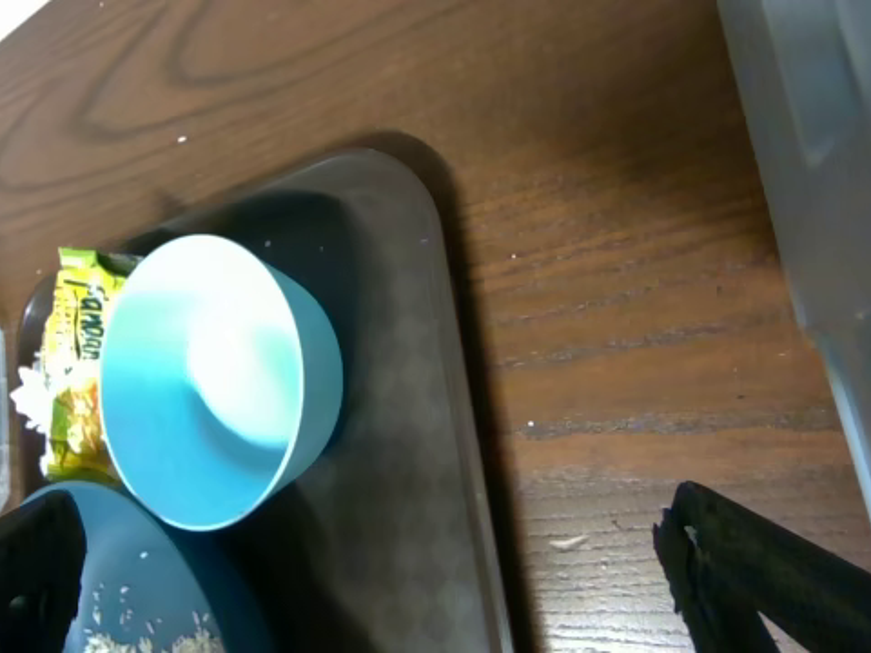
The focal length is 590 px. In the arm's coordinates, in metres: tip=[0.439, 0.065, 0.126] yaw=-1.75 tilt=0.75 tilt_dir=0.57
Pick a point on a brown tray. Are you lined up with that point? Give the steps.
Brown tray: at (362, 554)
Going straight down, the gripper lands at: (566, 454)
Error right in the image ≈ -0.084 m
Error up in the image ≈ -0.048 m
Image right, in the arm's axes = (cos(yaw), sin(yaw)) = (cos(-1.75), sin(-1.75)) = (-0.178, -0.984)
Image up, in the arm's axes = (-sin(yaw), cos(yaw)) = (0.984, -0.178)
Move = error right × image right + error up × image up = -0.084 × (-0.178, -0.984) + (-0.048) × (0.984, -0.178) = (-0.032, 0.091) m
Goal = tip + move = (0.439, 0.065) + (-0.032, 0.091) = (0.407, 0.156) m
Length of the move = √((-0.032)² + 0.091²) = 0.096 m
Lined up (within 0.02 m)? 0.096 ≥ 0.02, so no
